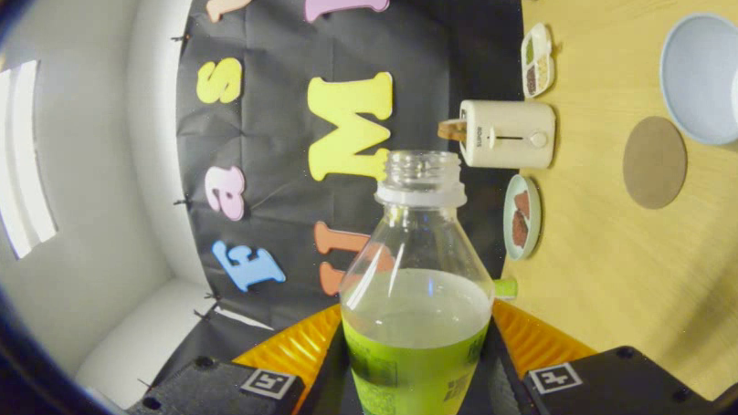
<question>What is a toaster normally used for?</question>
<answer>It is used for browning slices of bread with heat.</answer>
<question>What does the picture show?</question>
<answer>A sideways view from a gripper holding an open clear bottle with a green label, beside a wooden table with a toaster, dishes and a bowl, and a black backdrop with colourful letters.</answer>
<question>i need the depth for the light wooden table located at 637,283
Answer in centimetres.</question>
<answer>19 cm</answer>
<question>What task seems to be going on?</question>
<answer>The gripper is holding an open bottle, perhaps to move it or pour from it.</answer>
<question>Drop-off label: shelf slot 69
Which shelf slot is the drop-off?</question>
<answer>Slot 69</answer>
